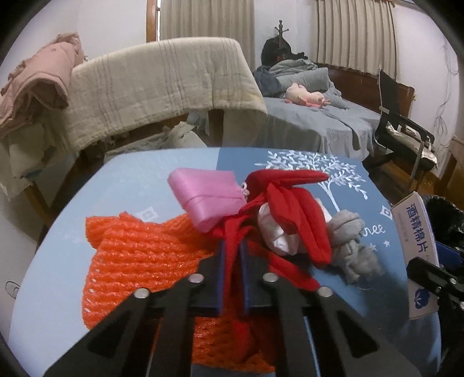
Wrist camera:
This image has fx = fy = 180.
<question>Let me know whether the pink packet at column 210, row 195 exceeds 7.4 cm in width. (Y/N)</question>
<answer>N</answer>
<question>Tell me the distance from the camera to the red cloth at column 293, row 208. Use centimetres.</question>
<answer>13.1</answer>
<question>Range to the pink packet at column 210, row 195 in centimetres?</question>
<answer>11.9</answer>
